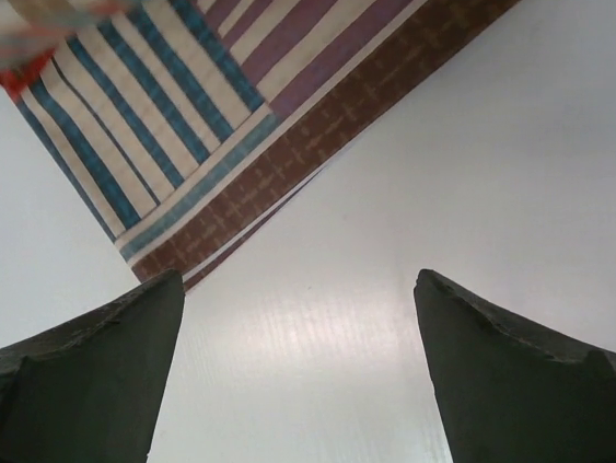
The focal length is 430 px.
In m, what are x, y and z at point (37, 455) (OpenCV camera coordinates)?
(-0.043, 0.036, 0.068)

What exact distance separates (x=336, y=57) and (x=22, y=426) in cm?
20.0

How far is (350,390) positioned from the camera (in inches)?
10.13

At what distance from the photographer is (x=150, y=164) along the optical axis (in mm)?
269

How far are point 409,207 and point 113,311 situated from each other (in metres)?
0.157

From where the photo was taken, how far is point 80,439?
0.080m

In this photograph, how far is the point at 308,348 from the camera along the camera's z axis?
0.856 feet

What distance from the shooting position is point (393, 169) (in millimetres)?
218

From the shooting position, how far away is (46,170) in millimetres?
301

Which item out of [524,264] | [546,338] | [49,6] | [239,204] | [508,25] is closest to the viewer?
[546,338]

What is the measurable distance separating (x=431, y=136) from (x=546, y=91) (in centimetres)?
5.2

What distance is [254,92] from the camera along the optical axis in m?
0.234

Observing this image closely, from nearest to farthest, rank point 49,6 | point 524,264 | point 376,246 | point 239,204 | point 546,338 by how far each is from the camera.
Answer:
point 546,338 < point 49,6 < point 524,264 < point 376,246 < point 239,204

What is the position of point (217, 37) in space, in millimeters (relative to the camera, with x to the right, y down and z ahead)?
(-50, -107, 234)

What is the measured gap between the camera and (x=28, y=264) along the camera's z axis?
331 mm

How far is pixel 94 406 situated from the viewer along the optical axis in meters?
0.085

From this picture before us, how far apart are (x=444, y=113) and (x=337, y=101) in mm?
54

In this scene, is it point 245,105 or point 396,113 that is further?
point 245,105

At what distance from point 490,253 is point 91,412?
18.6 cm

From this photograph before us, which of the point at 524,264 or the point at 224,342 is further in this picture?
the point at 224,342

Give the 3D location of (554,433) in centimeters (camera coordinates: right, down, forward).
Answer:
(4.0, 3.3, 7.0)

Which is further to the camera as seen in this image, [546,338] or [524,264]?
[524,264]

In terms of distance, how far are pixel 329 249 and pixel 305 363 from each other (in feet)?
0.252
